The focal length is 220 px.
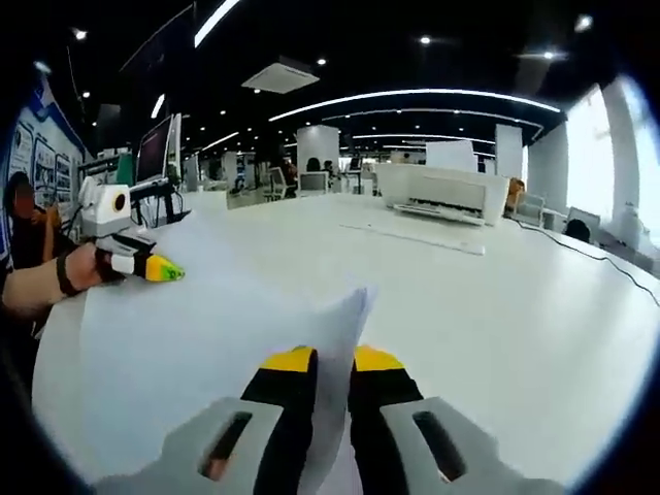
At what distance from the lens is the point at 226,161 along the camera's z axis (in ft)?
15.930

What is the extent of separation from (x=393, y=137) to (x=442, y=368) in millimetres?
5989

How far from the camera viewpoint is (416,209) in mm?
556

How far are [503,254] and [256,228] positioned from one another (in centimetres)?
48.6

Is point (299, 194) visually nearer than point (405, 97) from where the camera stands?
Yes

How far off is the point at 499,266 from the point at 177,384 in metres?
0.384

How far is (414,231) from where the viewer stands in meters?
0.414

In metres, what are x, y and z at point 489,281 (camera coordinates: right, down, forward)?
(0.194, 0.037, 0.213)

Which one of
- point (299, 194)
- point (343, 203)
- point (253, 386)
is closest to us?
point (253, 386)

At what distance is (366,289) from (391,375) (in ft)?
0.424

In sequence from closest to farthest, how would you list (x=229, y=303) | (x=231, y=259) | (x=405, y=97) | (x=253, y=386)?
(x=253, y=386)
(x=229, y=303)
(x=231, y=259)
(x=405, y=97)

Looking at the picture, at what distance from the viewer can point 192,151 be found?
460.8 centimetres

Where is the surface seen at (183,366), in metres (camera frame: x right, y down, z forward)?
(-0.099, 0.078, 0.105)

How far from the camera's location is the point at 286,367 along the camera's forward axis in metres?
0.085

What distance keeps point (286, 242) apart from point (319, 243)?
0.178 feet

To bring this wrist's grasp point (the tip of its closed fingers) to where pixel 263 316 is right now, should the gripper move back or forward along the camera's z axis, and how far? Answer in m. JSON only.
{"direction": "forward", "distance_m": 0.041}

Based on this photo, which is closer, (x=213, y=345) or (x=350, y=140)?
(x=213, y=345)

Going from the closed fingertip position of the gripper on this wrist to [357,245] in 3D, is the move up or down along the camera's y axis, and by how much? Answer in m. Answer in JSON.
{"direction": "up", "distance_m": 0.062}

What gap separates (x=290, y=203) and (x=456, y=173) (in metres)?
0.560

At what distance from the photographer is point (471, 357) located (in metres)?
0.114

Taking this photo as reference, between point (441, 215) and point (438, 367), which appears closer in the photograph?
point (438, 367)

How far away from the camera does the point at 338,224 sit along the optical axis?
466mm

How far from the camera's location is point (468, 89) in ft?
7.654

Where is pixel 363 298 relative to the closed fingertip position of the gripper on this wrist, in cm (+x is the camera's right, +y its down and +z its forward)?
(1.7, -1.4, 5.7)

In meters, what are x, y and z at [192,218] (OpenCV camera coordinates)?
(-0.447, -0.105, 0.597)

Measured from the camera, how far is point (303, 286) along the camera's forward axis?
21.7 cm

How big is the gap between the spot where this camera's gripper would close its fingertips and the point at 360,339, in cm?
2.0
